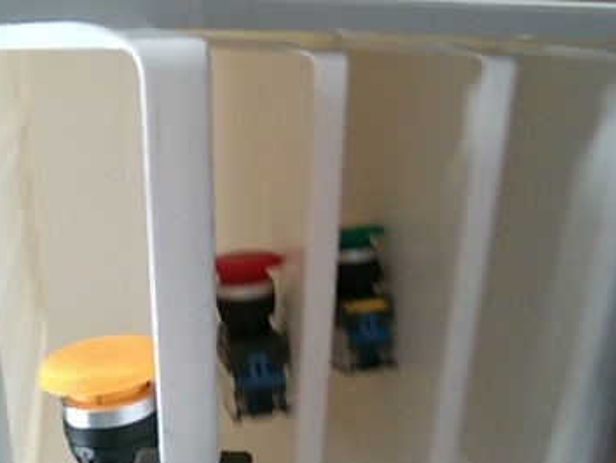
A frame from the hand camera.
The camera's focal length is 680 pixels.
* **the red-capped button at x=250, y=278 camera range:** 12.4 in
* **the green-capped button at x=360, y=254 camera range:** 14.4 in
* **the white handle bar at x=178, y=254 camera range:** 5.0 in
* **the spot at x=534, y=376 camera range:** 13.8 in
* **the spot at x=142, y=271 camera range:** 13.4 in
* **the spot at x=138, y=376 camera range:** 7.2 in
